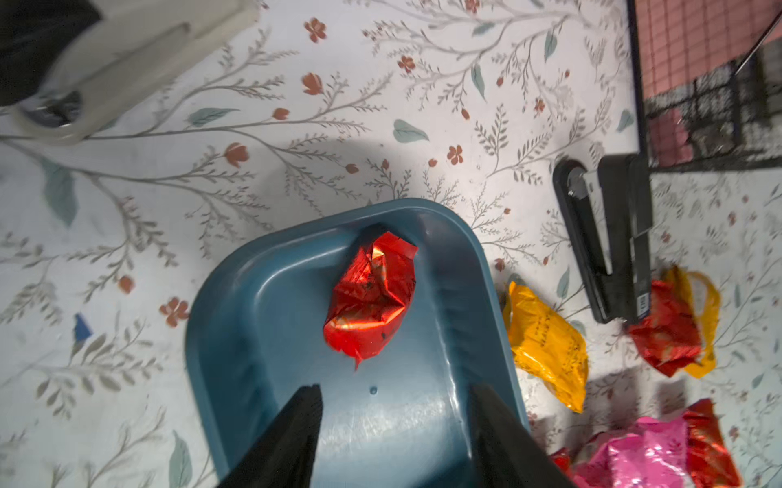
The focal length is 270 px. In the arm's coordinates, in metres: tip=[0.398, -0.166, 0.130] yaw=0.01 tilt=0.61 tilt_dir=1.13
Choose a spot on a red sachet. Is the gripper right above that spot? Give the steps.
Red sachet: at (376, 287)
Spot straight below the gripper: (353, 339)
Offset right in the image ≈ 0.016 m
Offset up in the image ≈ 0.029 m
Image right, in the arm's axes = (cos(yaw), sin(yaw)) = (cos(0.01), sin(0.01)) = (1.000, 0.010)
Image up, in the arm's axes = (-sin(yaw), cos(yaw)) = (-0.010, 1.000)
Move = offset right × image right + offset up × image up = 0.016 × (1.000, 0.010) + 0.029 × (-0.010, 1.000) = (0.016, 0.029) m
Target = tip + move = (0.398, -0.166) + (0.016, 0.029) = (0.414, -0.137) m
Length of the move = √(0.016² + 0.029²) = 0.033 m
Lined up (within 0.02 m)? 0.033 ≥ 0.02, so no
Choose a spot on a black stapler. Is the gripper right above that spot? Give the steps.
Black stapler: at (617, 288)
Spot straight below the gripper: (353, 339)
Offset right in the image ≈ 0.249 m
Offset up in the image ≈ 0.022 m
Image right, in the arm's axes = (cos(yaw), sin(yaw)) = (cos(0.01), sin(0.01)) = (1.000, 0.010)
Image up, in the arm's axes = (-sin(yaw), cos(yaw)) = (-0.010, 1.000)
Move = offset right × image right + offset up × image up = 0.249 × (1.000, 0.010) + 0.022 × (-0.010, 1.000) = (0.249, 0.024) m
Target = tip + move = (0.398, -0.166) + (0.249, 0.024) = (0.647, -0.142) m
Length of the move = √(0.249² + 0.024²) = 0.250 m
Lined up (within 0.02 m)? 0.250 ≥ 0.02, so no
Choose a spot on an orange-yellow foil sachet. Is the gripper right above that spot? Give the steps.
Orange-yellow foil sachet: at (547, 344)
Spot straight below the gripper: (353, 339)
Offset right in the image ≈ 0.149 m
Offset up in the image ≈ -0.014 m
Image right, in the arm's axes = (cos(yaw), sin(yaw)) = (cos(0.01), sin(0.01)) = (1.000, 0.010)
Image up, in the arm's axes = (-sin(yaw), cos(yaw)) = (-0.010, 1.000)
Move = offset right × image right + offset up × image up = 0.149 × (1.000, 0.010) + (-0.014) × (-0.010, 1.000) = (0.149, -0.013) m
Target = tip + move = (0.398, -0.166) + (0.149, -0.013) = (0.547, -0.179) m
Length of the move = √(0.149² + (-0.013)²) = 0.150 m
Lined up (within 0.02 m)? 0.150 ≥ 0.02, so no
